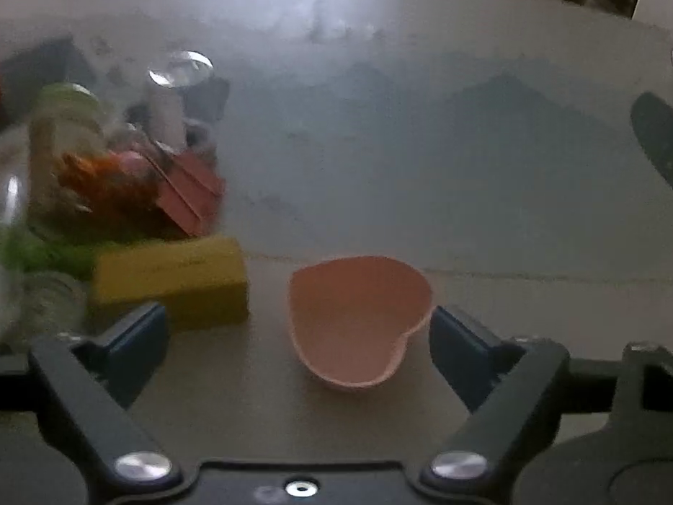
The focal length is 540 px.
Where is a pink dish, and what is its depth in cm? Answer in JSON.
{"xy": [357, 311], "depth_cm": 25.2}
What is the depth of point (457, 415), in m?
0.221
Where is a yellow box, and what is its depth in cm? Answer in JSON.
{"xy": [197, 278], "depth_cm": 23.5}
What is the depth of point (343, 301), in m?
0.254
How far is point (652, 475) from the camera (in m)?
0.048
